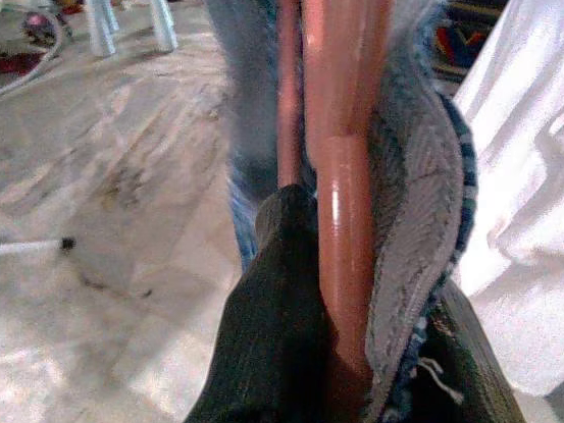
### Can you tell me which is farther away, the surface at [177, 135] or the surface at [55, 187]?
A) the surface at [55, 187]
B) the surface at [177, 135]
B

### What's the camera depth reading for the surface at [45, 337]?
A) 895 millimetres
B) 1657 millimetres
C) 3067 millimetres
A

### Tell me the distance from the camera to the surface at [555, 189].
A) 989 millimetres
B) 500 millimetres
B

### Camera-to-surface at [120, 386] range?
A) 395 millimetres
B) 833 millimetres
B

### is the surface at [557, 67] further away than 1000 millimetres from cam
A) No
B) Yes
A

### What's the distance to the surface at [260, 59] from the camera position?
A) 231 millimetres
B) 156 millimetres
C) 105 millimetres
C

